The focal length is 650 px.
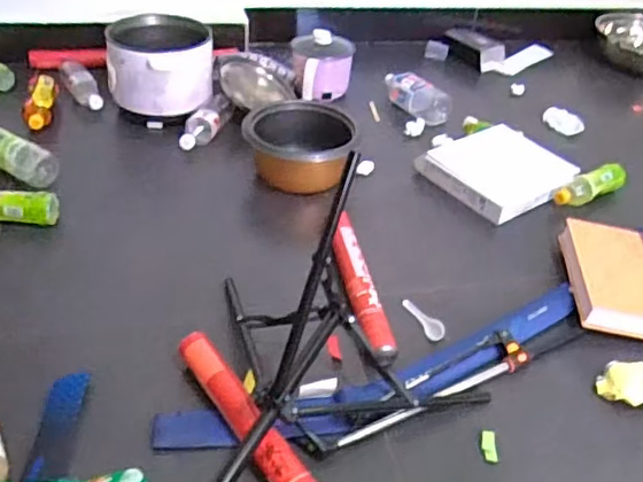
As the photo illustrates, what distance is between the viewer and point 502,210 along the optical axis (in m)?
1.39

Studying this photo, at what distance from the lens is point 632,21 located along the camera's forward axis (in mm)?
2267

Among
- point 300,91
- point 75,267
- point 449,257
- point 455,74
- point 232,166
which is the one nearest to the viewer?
point 75,267

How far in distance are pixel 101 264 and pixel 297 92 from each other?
77.8 cm

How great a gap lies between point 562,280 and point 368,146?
61.6cm

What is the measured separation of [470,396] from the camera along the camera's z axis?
1.01m

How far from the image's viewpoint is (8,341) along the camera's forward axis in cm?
108.4

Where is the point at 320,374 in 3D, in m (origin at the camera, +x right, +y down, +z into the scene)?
(-0.001, 0.216, 1.056)

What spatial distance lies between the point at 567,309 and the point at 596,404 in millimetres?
202

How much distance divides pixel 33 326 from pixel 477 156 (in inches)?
39.95

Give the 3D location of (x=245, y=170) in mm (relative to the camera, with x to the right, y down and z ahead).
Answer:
(-180, -166, 1534)

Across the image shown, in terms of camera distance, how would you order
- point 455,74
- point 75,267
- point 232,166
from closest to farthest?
point 75,267 → point 232,166 → point 455,74

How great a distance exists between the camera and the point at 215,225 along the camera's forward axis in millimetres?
1383

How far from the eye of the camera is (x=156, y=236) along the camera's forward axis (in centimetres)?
133.2

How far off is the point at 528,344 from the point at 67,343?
0.79 metres

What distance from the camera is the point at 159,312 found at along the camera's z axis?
1.23m

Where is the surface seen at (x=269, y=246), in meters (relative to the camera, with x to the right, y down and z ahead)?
(-0.107, 0.010, 1.338)

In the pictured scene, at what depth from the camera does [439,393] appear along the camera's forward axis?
39.50 inches

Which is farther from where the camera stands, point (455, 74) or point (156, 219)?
point (455, 74)

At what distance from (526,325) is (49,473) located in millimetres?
777

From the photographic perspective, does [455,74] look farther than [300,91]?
Yes

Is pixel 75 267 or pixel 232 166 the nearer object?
pixel 75 267

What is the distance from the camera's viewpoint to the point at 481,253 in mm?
1337
